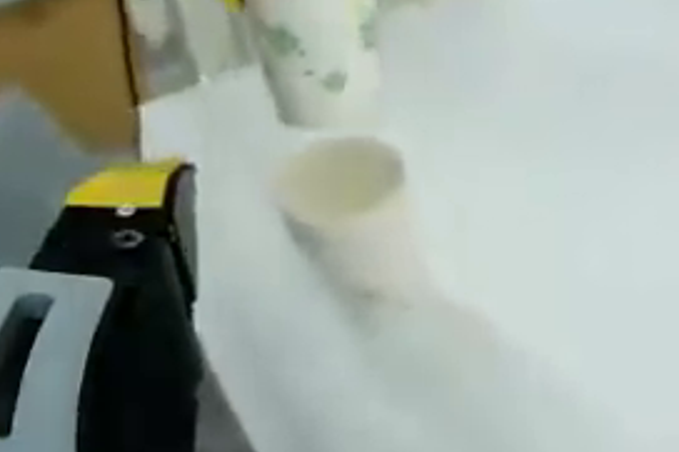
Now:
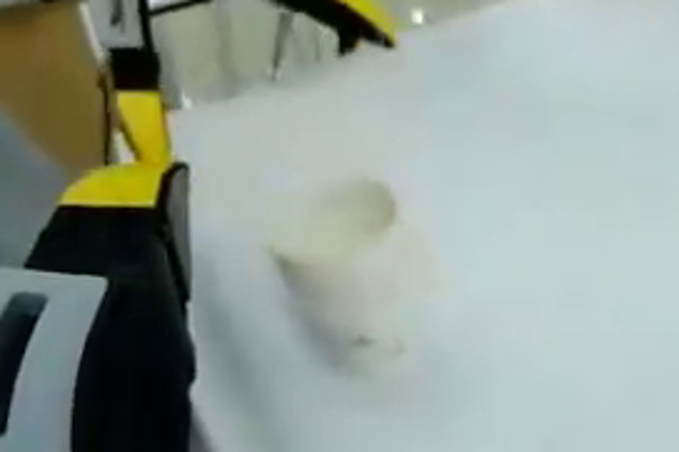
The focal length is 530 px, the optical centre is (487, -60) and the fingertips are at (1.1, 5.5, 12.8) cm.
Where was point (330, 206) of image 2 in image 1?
[339, 165]
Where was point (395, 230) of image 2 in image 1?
[403, 192]
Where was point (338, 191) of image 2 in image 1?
[347, 151]
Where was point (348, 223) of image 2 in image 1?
[357, 183]
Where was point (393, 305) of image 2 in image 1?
[402, 265]
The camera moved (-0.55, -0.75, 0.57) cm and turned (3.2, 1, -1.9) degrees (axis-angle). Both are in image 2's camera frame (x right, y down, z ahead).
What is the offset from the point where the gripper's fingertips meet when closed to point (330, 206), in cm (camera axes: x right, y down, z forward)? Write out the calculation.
In image 1: (339, 165)
Lens distortion: too large to triangulate
Depth by eye ≈ 24.6 cm
Right of the camera ≈ -8.3 cm
Down from the camera ≈ 14.0 cm
Offset = (right, down, depth) - fingertips = (-8.3, 14.0, 24.6) - (1.1, 5.5, 12.8) = (-9.4, 8.5, 11.8) cm
Is that point where the fingertips would close? no
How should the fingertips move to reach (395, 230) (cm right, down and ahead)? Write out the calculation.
In image 1: (403, 192)
Lens distortion: too large to triangulate
Depth by eye ≈ 22.8 cm
Right of the camera ≈ -4.5 cm
Down from the camera ≈ 14.2 cm
Offset = (right, down, depth) - fingertips = (-4.5, 14.2, 22.8) - (1.1, 5.5, 12.8) = (-5.6, 8.7, 10.0) cm
Is that point where the fingertips would close? no
